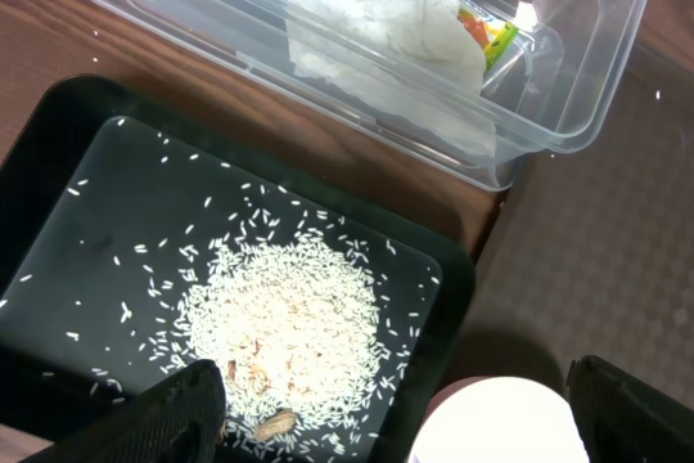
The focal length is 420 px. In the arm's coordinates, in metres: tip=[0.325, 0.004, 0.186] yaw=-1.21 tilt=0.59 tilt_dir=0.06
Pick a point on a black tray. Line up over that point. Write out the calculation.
Black tray: pixel (40, 404)
Spot straight below the gripper: (335, 311)
Gap right in the picture ≈ -0.172 m
Gap up in the picture ≈ -0.054 m
Picture right, in the arm's axes = (cos(yaw), sin(yaw)) = (cos(-1.21), sin(-1.21)) = (0.353, -0.936)
Picture up, in the arm's axes = (-sin(yaw), cos(yaw)) = (0.936, 0.353)
Move = gap right × picture right + gap up × picture up = -0.172 × (0.353, -0.936) + (-0.054) × (0.936, 0.353) = (-0.111, 0.142) m
Goal = tip + move = (0.325, 0.004) + (-0.111, 0.142) = (0.214, 0.146) m
Distance to move = √((-0.111)² + 0.142²) = 0.180 m
Lined up already (within 0.02 m)? 0.180 ≥ 0.02, so no
